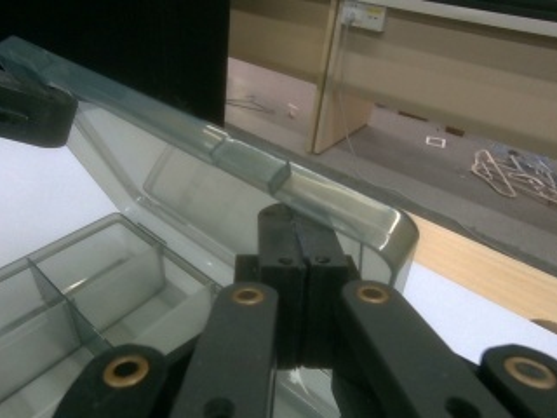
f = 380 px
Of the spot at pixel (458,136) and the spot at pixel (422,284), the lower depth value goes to the spot at pixel (422,284).
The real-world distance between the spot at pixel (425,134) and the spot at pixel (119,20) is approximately 1.7 m.
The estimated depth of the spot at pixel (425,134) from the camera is 2.2 m.
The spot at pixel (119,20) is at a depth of 1.0 m.
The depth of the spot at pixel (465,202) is 1.6 m.
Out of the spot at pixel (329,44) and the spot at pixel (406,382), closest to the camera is the spot at pixel (406,382).
